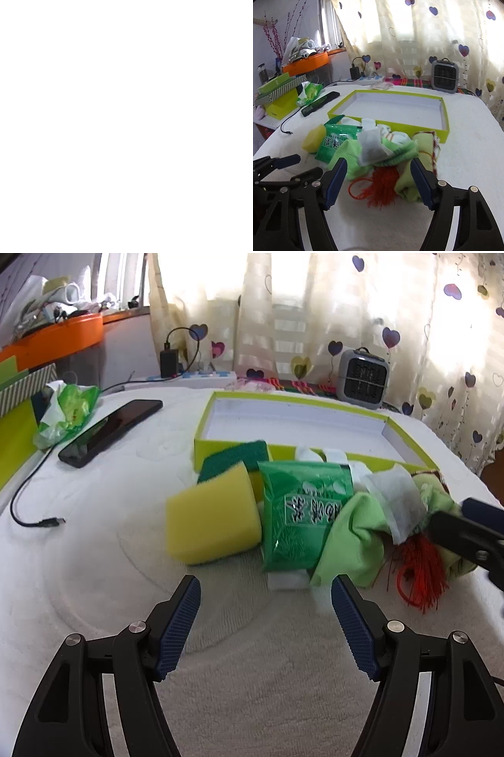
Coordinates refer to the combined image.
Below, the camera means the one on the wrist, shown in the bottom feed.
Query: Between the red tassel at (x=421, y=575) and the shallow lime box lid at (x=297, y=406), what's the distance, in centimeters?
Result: roughly 27.4cm
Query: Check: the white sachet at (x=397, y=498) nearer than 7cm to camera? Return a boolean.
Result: False
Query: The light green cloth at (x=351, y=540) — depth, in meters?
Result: I'd say 0.144m.
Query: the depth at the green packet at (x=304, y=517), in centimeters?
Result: It's 14.2cm away.
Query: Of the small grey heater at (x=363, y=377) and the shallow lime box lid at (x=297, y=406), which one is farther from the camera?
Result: The small grey heater, it's more distant.
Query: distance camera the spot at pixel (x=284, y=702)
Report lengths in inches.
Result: 3.6in, roughly.
